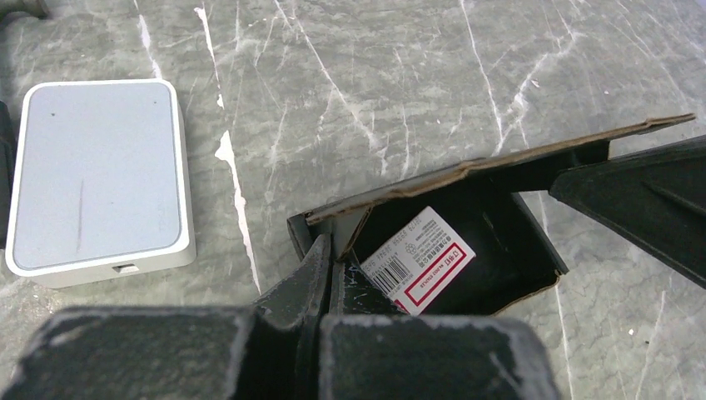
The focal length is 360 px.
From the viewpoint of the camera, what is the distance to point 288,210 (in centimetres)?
20.6

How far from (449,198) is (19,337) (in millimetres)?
221

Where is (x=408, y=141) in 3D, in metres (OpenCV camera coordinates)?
(0.039, -0.042, 0.248)

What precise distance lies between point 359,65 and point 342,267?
0.204 m

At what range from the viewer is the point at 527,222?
0.203m

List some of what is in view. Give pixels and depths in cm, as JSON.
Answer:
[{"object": "paper box", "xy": [517, 242], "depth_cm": 21.0}]

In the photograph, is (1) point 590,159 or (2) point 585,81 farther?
(2) point 585,81

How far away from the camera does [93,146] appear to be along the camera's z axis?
0.174 metres

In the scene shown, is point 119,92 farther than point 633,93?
No

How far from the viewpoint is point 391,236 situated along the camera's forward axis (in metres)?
0.205

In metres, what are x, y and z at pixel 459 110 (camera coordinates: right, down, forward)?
(0.082, -0.070, 0.273)

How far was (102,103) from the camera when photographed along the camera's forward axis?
0.185 meters

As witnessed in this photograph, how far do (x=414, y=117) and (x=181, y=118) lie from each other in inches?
6.05

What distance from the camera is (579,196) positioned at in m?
0.165

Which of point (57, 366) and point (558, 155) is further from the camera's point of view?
point (558, 155)

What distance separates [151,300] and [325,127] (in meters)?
0.141

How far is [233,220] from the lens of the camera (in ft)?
0.644

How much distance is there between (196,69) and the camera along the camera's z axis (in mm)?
236
